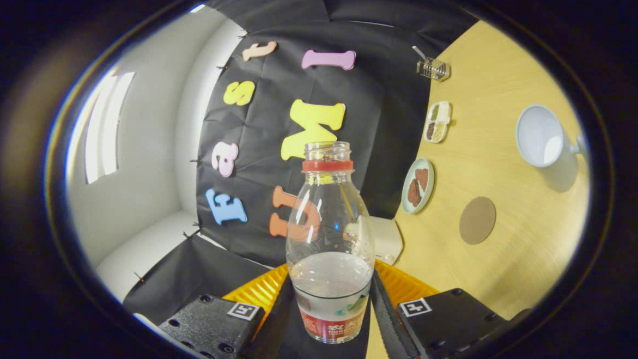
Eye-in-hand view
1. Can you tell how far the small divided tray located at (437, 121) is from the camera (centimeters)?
approximately 52.6 centimeters
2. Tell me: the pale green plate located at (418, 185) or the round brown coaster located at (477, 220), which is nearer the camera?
the round brown coaster
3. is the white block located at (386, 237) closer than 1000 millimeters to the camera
yes
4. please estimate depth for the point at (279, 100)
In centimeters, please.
approximately 87.1 centimeters
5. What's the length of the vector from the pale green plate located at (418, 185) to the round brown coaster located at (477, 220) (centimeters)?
approximately 36.6 centimeters
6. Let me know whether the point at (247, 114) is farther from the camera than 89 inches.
no
